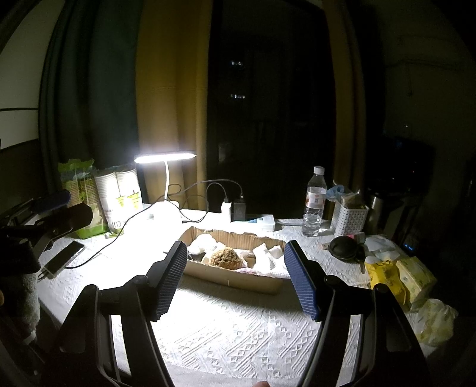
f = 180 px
Which thirds line could the desk lamp reach without crossing the centre of the frame: right or left?
A: right B: left
B
If the robot kept only the right half of the image, would the desk lamp still be visible?
A: yes B: no
B
